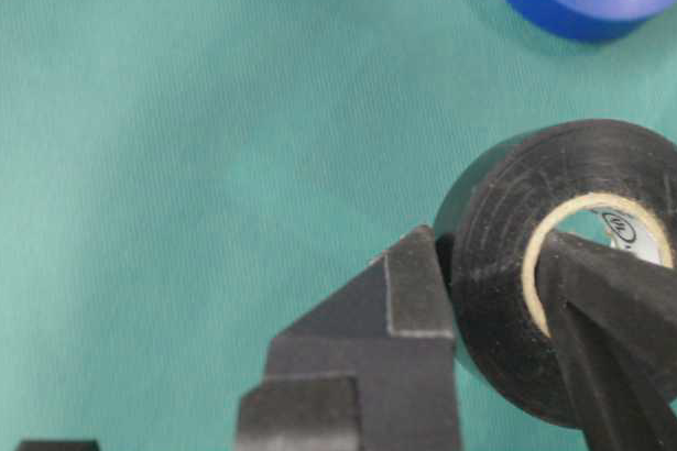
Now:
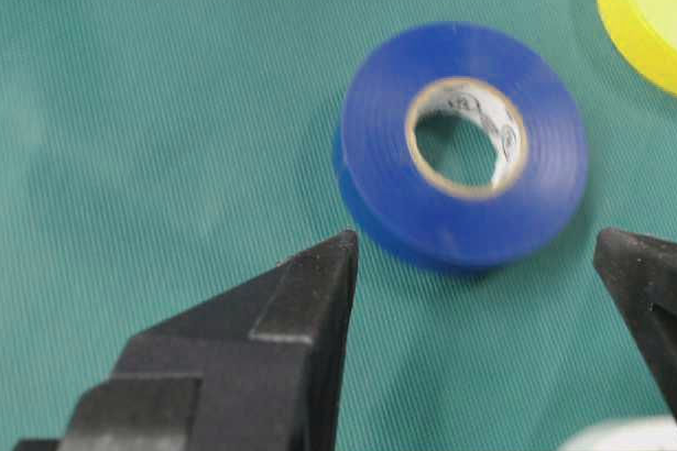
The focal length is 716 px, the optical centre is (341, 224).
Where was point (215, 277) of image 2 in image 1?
[376, 23]
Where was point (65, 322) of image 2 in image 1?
[255, 44]
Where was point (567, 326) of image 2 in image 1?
[664, 98]
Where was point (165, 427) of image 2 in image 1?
on the gripper
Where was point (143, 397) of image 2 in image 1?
on the gripper
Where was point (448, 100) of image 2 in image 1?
out of view
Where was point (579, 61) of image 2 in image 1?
out of view
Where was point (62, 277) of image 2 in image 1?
[252, 8]
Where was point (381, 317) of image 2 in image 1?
[511, 72]
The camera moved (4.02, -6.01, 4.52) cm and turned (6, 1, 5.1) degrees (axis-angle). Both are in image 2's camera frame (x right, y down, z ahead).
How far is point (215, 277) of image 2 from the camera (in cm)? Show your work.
Match in image 1: (376, 23)
Lens distortion: small
Corrected for the turn = (376, 23) rotated by (-6, -1, -5.1) degrees = (349, 100)
Parallax in y = 100 - 277 = -177 px
Pixels from centre = 100 - 224 = -124 px
Depth = (focal length × move down - pixels from centre × move ahead) / parallax = (716 × (-6.01) - (-124) × 4.52) / (-177) = (-4303.16 - (-560.48)) / (-177) = -3742.68 / (-177) = 21.1 cm
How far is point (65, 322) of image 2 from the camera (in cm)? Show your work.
Match in image 1: (255, 44)
Lens distortion: small
Corrected for the turn = (255, 44) rotated by (-6, -1, -5.1) degrees = (232, 130)
Parallax in y = 130 - 322 = -192 px
Pixels from centre = 130 - 224 = -94 px
Depth = (focal length × move down - pixels from centre × move ahead) / parallax = (716 × (-6.01) - (-94) × 4.52) / (-192) = (-4303.16 - (-424.88)) / (-192) = -3878.28 / (-192) = 20.2 cm
